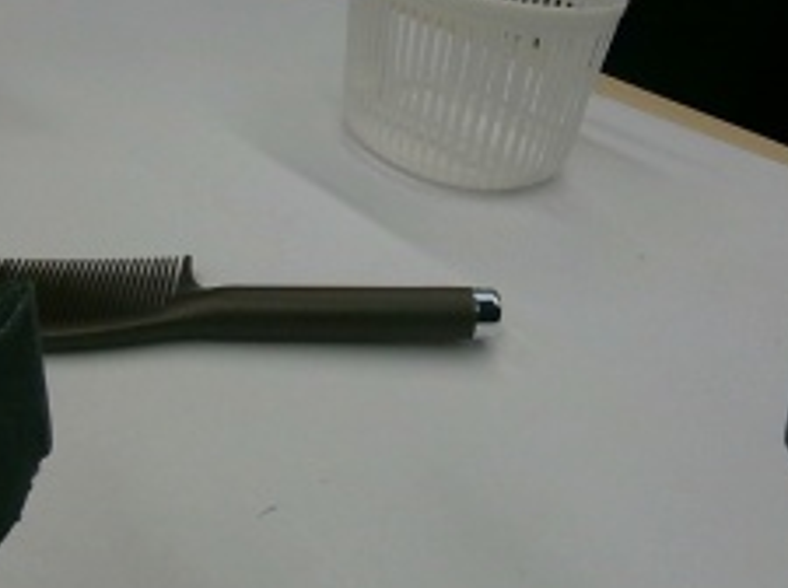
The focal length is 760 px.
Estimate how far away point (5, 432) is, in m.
0.074
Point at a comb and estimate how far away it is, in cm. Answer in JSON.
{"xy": [110, 302], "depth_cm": 26.5}
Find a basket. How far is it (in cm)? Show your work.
Pixel: (481, 26)
Edges: (348, 22), (618, 22)
Size in the image = 618 − 348 = 270 px
Physical size ≈ 12.5 cm
Distance from the camera = focal length × physical size / size in the image = 760 × 12.5 / 270 = 35.2 cm
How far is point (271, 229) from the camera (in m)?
0.329
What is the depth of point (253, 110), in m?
0.428
